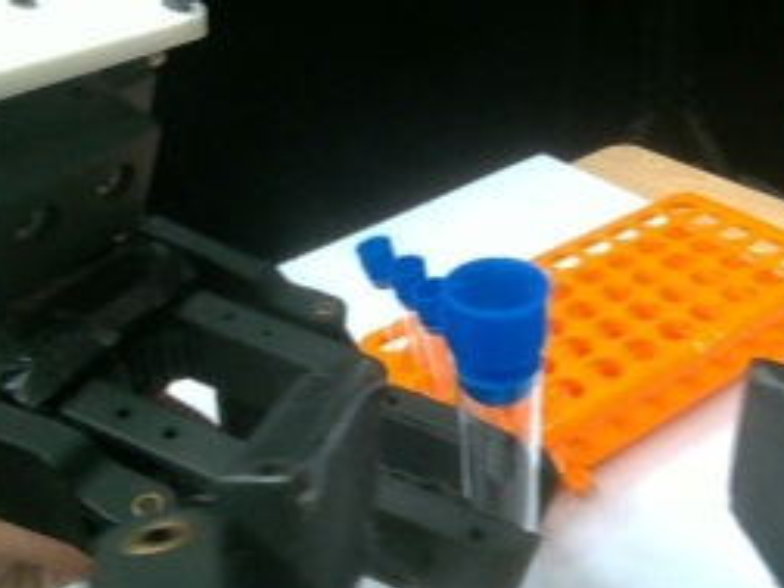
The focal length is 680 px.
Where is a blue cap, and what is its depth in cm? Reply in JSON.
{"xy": [499, 287], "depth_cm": 10.5}
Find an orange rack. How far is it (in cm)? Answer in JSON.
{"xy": [692, 287], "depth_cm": 35.5}
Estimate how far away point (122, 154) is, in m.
0.14
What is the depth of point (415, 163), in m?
1.23
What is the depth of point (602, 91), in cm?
152.4
